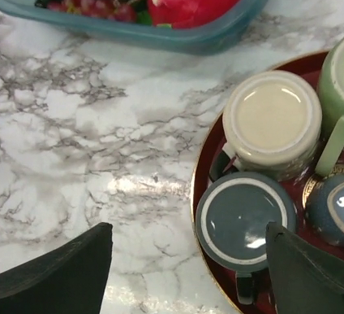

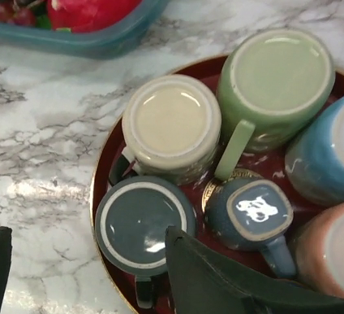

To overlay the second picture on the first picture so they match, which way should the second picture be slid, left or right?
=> right
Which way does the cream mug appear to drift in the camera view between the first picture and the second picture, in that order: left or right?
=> left
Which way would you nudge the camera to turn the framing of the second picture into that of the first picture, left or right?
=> left
